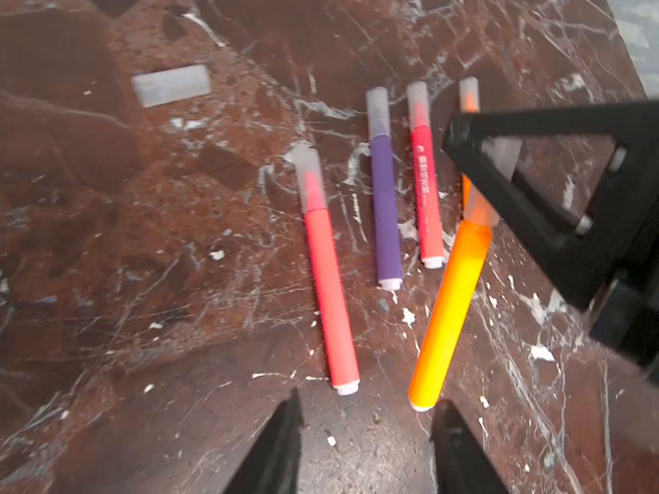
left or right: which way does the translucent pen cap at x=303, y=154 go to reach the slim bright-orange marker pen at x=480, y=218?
right

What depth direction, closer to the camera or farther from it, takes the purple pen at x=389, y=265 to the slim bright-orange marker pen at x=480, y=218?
closer

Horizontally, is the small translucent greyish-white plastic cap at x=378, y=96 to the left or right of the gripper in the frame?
right

